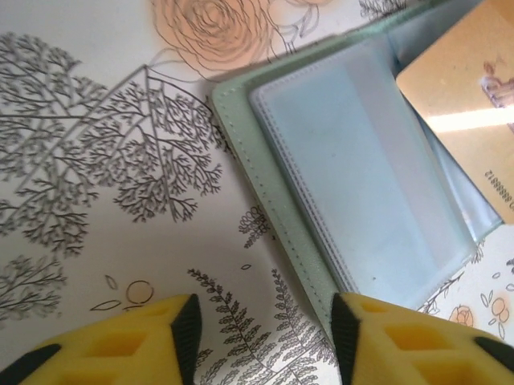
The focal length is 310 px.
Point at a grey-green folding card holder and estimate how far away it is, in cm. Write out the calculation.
Location: (375, 214)
Edge pixels: (339, 36), (440, 282)
Span in the image = √((440 - 339)² + (282 - 36)²) = 266 px
Real span ≈ 10.9 cm
Distance from the camera = focal length · real span / span in the image = 310 · 10.9 / 266 = 12.7 cm
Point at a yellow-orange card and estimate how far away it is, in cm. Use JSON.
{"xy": [458, 84], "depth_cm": 11.7}
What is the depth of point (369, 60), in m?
0.121
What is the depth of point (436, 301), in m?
0.134
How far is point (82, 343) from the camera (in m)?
0.064
